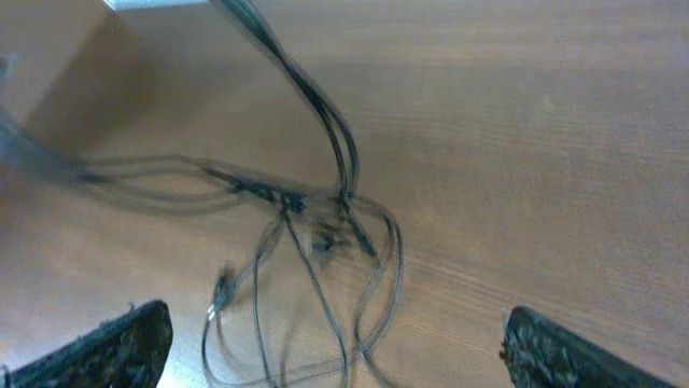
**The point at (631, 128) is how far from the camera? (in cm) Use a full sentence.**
The distance between the lens and the point at (631, 128) is 30.8 cm.

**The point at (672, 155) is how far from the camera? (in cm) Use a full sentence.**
The distance between the lens and the point at (672, 155) is 28.8 cm.

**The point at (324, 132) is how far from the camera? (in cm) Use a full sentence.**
The distance between the lens and the point at (324, 132) is 42.1 cm.

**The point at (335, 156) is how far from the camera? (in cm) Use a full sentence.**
The distance between the lens and the point at (335, 156) is 40.0 cm.

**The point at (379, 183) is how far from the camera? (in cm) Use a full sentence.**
The distance between the lens and the point at (379, 183) is 36.6 cm.

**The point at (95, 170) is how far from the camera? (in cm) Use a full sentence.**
The distance between the lens and the point at (95, 170) is 54.0 cm.

